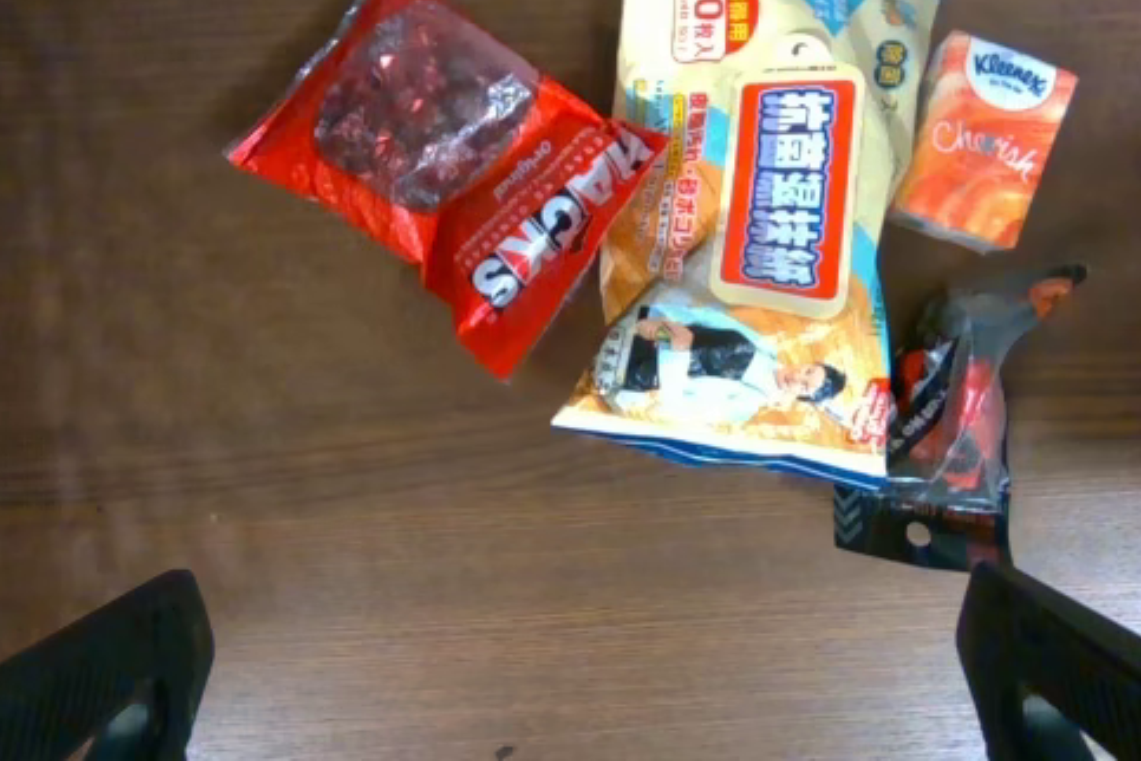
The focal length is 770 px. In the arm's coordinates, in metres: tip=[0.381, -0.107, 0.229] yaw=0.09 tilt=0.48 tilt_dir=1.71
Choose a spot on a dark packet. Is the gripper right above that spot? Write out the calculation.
Dark packet: pixel (927, 523)
Going straight down, the gripper lands at: (599, 439)
Error right in the picture ≈ 0.136 m
Error up in the picture ≈ -0.036 m
Picture right, in the arm's axes = (cos(yaw), sin(yaw)) = (cos(0.09), sin(0.09)) = (0.996, 0.090)
Picture up, in the arm's axes = (-sin(yaw), cos(yaw)) = (-0.090, 0.996)
Move = error right × picture right + error up × picture up = 0.136 × (0.996, 0.090) + (-0.036) × (-0.090, 0.996) = (0.139, -0.024) m
Goal = tip + move = (0.381, -0.107) + (0.139, -0.024) = (0.520, -0.131) m
Length of the move = √(0.139² + (-0.024)²) = 0.141 m
Lined up (within 0.02 m)? 0.141 ≥ 0.02, so no
